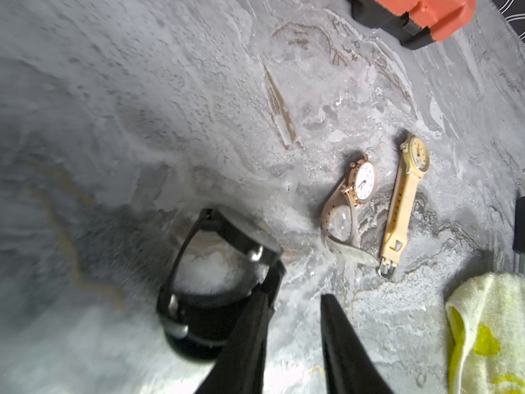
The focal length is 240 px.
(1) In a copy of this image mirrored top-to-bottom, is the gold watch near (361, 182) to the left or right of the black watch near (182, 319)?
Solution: right
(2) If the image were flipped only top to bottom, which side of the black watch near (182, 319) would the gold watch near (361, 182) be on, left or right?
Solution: right
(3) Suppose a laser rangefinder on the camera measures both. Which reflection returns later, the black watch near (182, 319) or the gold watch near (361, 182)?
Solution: the gold watch
